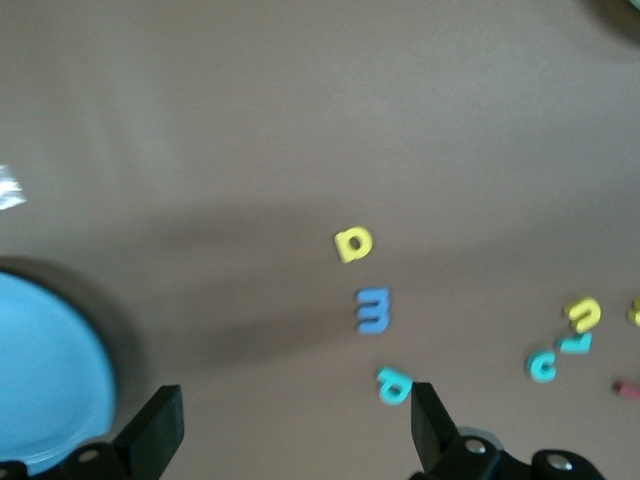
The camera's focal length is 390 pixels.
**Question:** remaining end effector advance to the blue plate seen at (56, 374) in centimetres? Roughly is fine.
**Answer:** 14 cm

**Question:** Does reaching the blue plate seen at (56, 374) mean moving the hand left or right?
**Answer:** left

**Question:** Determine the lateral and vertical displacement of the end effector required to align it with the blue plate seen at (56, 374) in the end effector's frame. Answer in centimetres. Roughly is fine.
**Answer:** 21 cm left, 6 cm down

